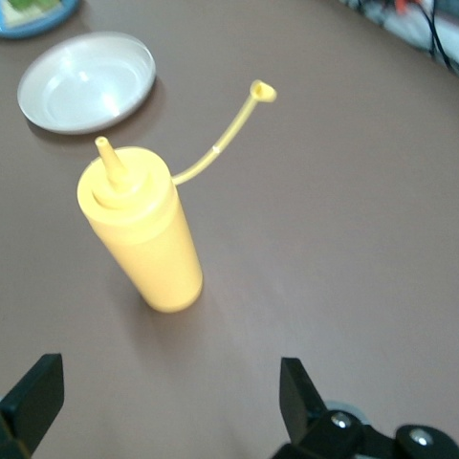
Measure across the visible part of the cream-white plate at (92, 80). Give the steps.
Physical size ~ 20.1 cm
Opposite edges: (22, 111), (151, 56)
Apparent size = sqrt((151 - 22)**2 + (111 - 56)**2) = 140 px
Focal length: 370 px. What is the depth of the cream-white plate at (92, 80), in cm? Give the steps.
Depth = focal length * physical size / apparent size = 370 * 20.1 / 140 = 53.1 cm
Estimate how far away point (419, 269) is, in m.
0.347
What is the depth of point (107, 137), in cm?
49.2
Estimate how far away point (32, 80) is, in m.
0.546
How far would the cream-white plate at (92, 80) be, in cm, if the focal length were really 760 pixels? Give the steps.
Depth = focal length * physical size / apparent size = 760 * 20.1 / 140 = 109.1 cm
